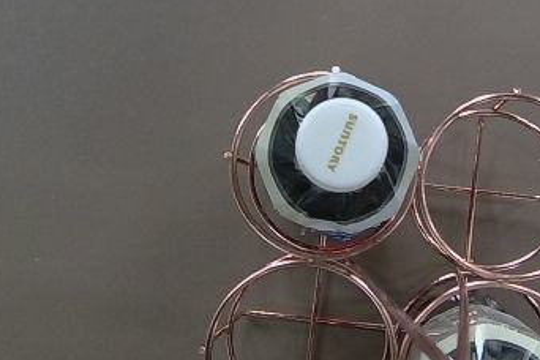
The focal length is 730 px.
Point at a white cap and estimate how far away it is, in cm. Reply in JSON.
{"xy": [341, 144], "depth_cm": 27.5}
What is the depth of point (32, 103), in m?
0.452
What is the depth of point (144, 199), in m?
0.448
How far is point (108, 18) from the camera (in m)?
0.462
